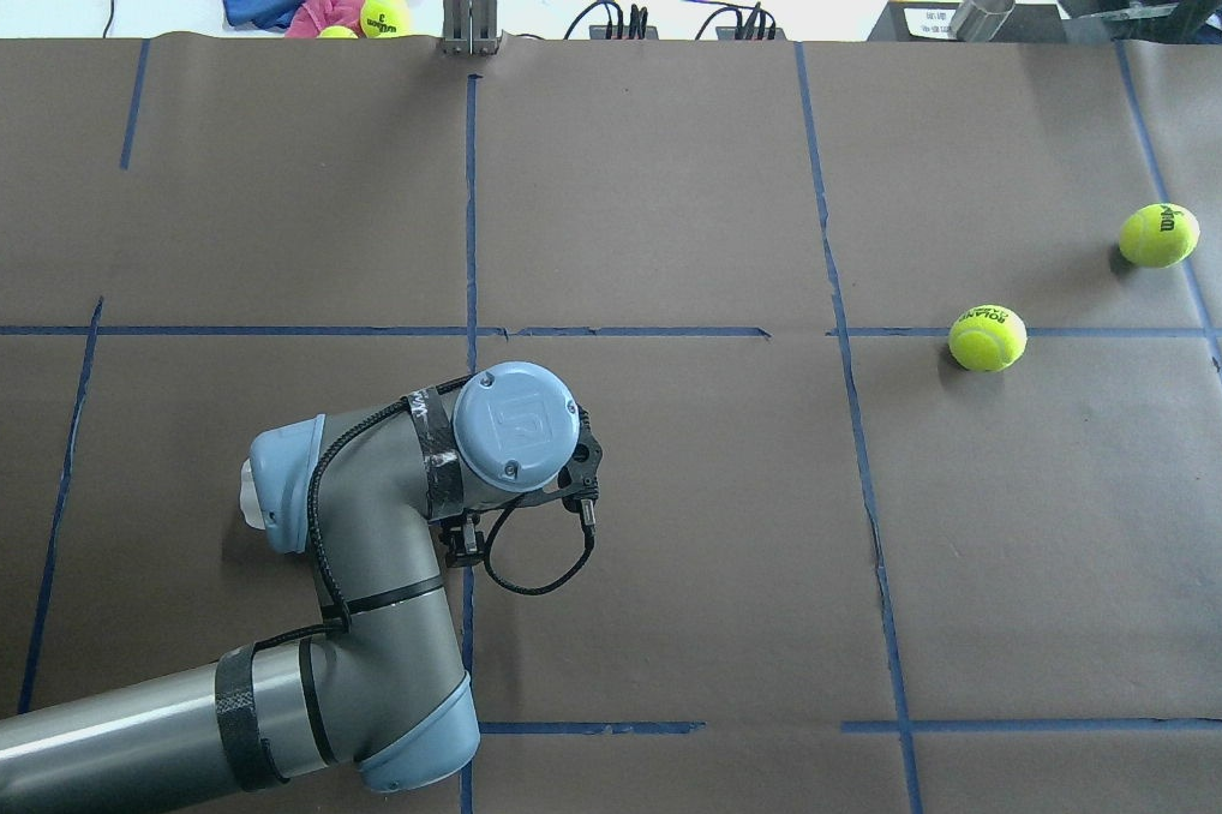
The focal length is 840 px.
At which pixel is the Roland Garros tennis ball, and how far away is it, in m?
(983, 337), 0.836 m
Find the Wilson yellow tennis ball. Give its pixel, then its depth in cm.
(1155, 234), 89.2 cm
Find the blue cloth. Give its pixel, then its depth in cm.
(241, 15), 117.3 cm
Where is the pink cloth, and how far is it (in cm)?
(315, 16), 115.9 cm
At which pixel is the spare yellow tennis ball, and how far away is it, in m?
(379, 18), 1.118 m
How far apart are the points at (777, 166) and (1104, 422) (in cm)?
43.6
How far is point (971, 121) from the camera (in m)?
0.996
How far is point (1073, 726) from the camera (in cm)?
76.1
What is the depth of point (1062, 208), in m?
0.960
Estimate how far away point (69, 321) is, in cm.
89.6
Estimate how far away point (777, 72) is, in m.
1.025
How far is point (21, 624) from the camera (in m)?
0.787
